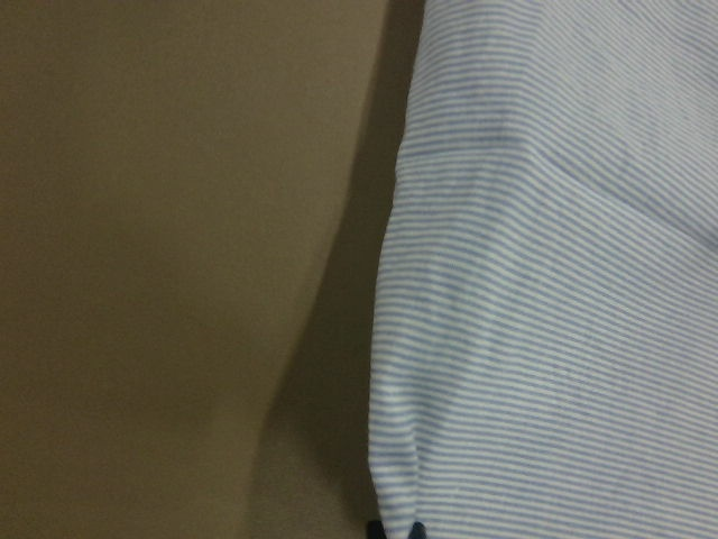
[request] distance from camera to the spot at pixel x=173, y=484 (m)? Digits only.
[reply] 0.153
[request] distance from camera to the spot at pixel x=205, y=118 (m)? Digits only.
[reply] 0.161
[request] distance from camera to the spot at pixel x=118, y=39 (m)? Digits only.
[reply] 0.156
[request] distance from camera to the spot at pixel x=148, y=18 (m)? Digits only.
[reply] 0.158
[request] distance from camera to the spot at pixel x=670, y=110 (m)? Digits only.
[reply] 0.196
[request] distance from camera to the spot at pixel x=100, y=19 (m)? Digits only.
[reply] 0.155
